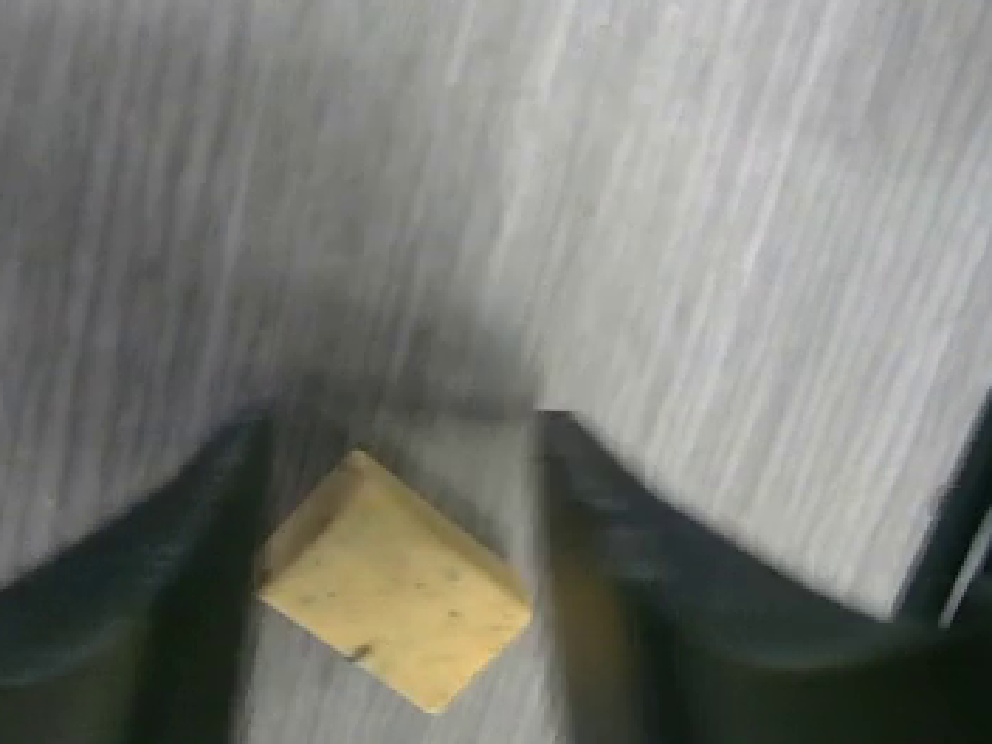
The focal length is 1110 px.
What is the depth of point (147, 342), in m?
0.147
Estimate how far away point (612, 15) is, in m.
0.144
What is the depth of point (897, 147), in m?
0.156
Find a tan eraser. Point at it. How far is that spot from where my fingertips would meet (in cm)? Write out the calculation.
Where the fingertips would meet: at (408, 426), depth ≈ 14.9 cm
Tan eraser: at (395, 581), depth ≈ 14.2 cm
Forward = object depth − fingertip depth = 14.2 − 14.9 = -0.7 cm
Right of the fingertips ≈ -0.1 cm
Down from the fingertips ≈ 1.9 cm
Distance = √(forward² + right² + down²) = √((-0.7)² + (-0.1)² + 1.9²) = 2.0 cm
